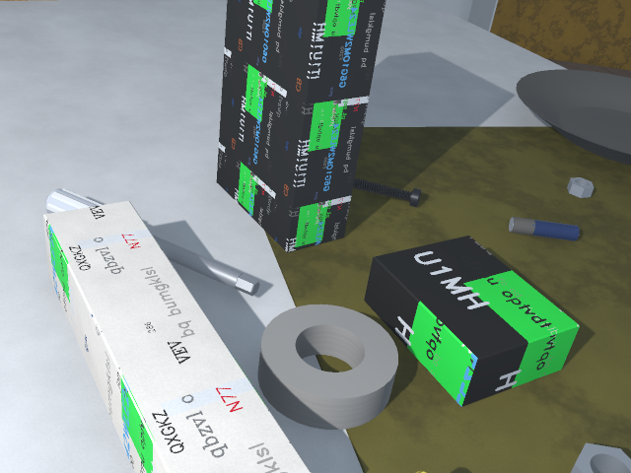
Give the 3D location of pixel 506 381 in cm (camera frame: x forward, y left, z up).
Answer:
(33.5, -9.0, -6.9)

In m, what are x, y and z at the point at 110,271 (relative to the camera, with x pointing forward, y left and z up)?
(0.318, 0.092, -0.016)

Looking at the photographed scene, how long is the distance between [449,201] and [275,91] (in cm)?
16.8

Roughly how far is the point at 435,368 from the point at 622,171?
32.7cm

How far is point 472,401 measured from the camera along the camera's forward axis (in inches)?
12.94

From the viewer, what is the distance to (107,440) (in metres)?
0.29

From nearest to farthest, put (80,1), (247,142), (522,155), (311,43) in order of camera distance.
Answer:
1. (311,43)
2. (247,142)
3. (522,155)
4. (80,1)

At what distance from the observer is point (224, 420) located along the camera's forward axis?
0.25 m

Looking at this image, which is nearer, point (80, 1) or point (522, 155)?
point (522, 155)

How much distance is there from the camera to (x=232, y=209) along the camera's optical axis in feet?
1.49

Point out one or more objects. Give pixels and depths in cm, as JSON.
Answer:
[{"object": "battery", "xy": [543, 229], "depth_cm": 46.3}]

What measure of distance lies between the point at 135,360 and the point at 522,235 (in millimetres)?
288

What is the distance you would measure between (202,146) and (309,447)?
285mm

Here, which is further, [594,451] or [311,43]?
[311,43]

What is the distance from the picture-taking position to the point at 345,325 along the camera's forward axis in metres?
0.34

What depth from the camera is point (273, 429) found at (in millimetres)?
253

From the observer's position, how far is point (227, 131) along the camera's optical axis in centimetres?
44.5

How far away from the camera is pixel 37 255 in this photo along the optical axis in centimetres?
38.7
